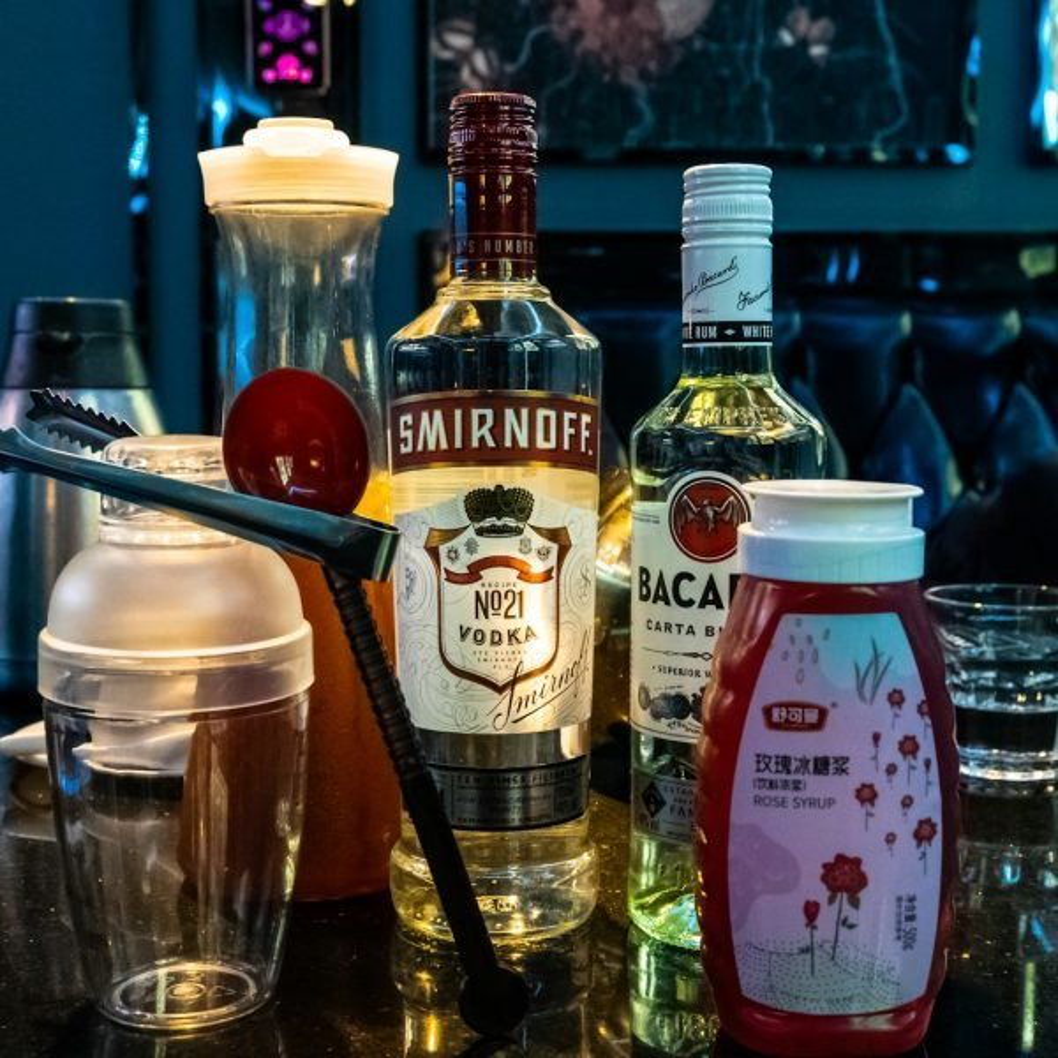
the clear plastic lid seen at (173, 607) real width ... 3.4 in
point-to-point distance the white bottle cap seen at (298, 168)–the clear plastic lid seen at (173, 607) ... 7.5 in
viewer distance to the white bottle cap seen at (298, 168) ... 32.3 in
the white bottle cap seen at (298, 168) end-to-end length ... 2.9 in
